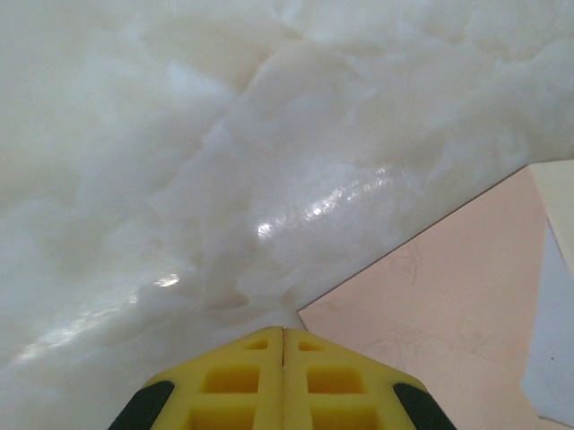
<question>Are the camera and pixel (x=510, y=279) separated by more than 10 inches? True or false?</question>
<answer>False</answer>
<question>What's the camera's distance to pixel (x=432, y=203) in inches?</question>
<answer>5.4</answer>
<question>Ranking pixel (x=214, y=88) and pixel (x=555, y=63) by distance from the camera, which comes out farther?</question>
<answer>pixel (x=555, y=63)</answer>
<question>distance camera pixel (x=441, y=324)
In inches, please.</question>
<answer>5.4</answer>
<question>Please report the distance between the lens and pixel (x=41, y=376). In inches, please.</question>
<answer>4.4</answer>
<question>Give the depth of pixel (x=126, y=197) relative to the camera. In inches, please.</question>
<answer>4.6</answer>
